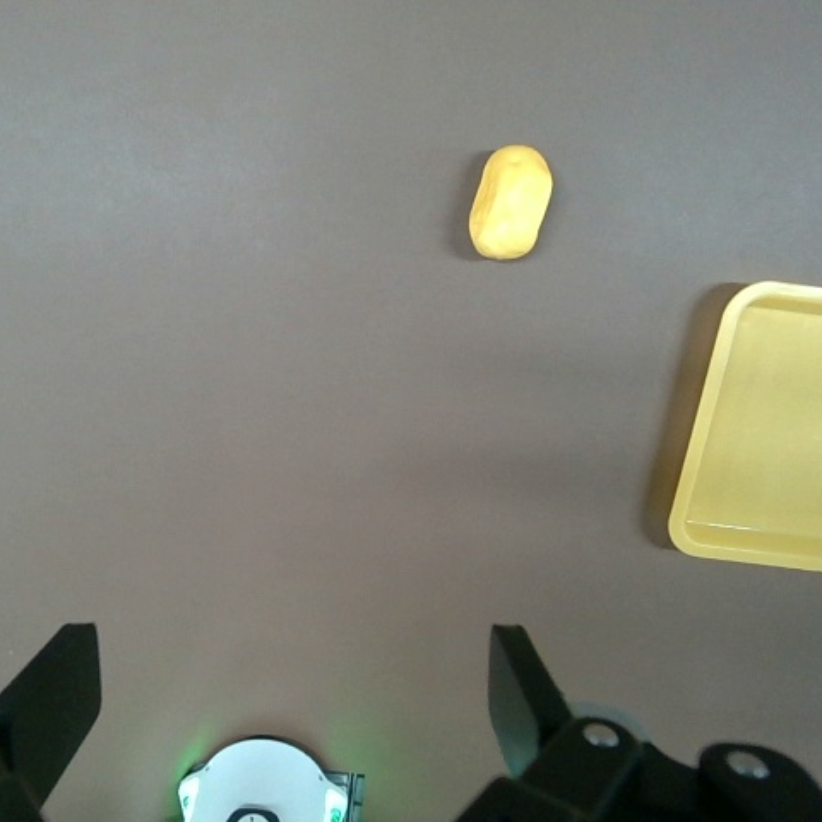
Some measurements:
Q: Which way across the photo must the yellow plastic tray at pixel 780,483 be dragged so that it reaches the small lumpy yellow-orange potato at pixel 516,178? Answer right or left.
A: Left.
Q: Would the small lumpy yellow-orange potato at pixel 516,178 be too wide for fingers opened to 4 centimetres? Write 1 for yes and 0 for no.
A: 1
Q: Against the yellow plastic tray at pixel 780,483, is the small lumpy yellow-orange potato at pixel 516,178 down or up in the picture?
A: Up.
